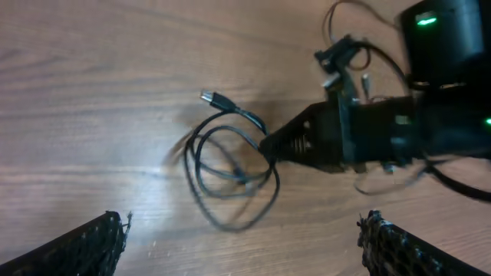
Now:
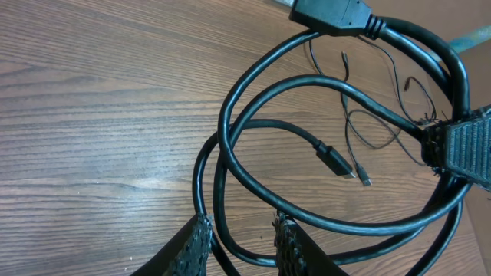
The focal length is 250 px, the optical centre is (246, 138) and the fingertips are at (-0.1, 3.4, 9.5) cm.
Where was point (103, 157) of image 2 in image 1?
[125, 146]
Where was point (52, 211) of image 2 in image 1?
[79, 198]
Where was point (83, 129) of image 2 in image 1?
[105, 119]
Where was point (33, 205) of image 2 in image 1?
[61, 192]
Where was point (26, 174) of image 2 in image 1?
[54, 162]
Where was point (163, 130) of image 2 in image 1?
[181, 119]
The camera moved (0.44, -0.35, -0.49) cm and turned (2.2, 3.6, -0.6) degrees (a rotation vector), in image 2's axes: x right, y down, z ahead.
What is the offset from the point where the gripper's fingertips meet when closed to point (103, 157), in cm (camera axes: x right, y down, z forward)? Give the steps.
Same point in image 1: (125, 146)
Lens distortion: small
Corrected for the turn = (125, 146) rotated by (-2.2, -3.6, 0.6) degrees = (105, 155)
Parallax in x = 105 - 103 = 2 px, too small to triangulate
Depth by eye ~ 27.3 cm
Right of the camera = (x - centre x) * depth / focal length = (103 - 246) * 27.3 / 250 = -15.6 cm
Down from the camera = (y - centre y) * depth / focal length = (157 - 138) * 27.3 / 250 = 2.1 cm
From the fingertips = (right, down, depth) - fingertips = (-15.6, 2.1, 27.3) - (-0.1, 3.4, 9.5) = (-15.5, -1.3, 17.8) cm
Between the fingers? no
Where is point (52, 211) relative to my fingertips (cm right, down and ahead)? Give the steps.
Same point in image 1: (79, 198)
Lens distortion: small
Corrected for the turn = (79, 198) rotated by (-2.2, -3.6, 0.6) degrees = (53, 209)
Parallax in y = 209 - 211 = -2 px, too small to triangulate
Depth by eye ~ 23.8 cm
Right of the camera ~ -18.7 cm
Down from the camera ~ 7.1 cm
From the fingertips = (right, down, depth) - fingertips = (-18.7, 7.1, 23.8) - (-0.1, 3.4, 9.5) = (-18.6, 3.7, 14.3) cm
Between the fingers? no
